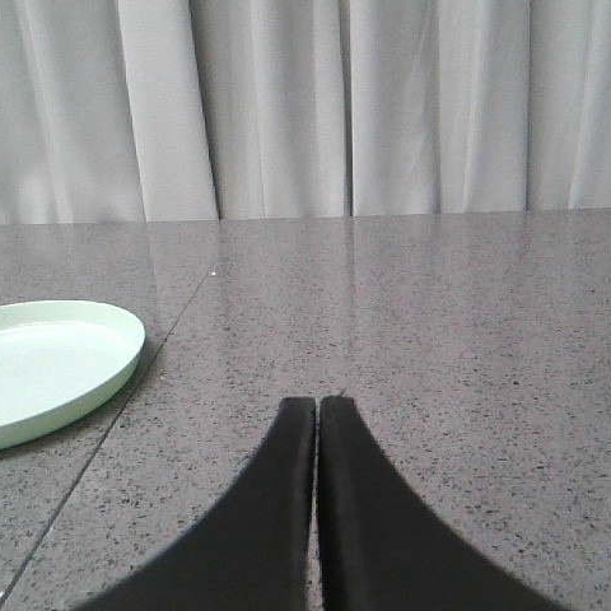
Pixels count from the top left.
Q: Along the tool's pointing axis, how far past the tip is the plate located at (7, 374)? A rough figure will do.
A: 27 centimeters
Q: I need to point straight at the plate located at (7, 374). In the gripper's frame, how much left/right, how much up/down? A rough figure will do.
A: left: 20 centimeters, down: 13 centimeters
